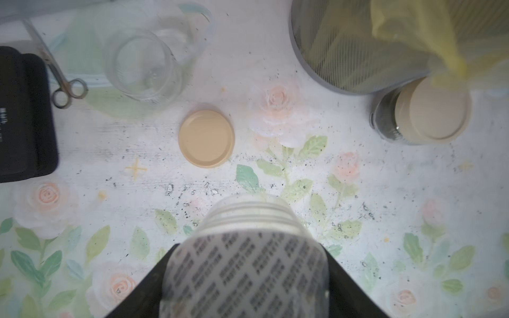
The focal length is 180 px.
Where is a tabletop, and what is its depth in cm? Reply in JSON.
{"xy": [386, 192], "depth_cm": 28.8}
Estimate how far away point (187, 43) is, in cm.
28.1
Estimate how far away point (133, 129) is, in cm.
27.7
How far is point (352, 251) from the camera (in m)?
0.285
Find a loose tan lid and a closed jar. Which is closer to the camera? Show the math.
Loose tan lid: pixel (206, 139), depth ≈ 26.2 cm
Closed jar: pixel (429, 113), depth ≈ 21.7 cm
Depths: 21.7 < 26.2
Closer: closed jar
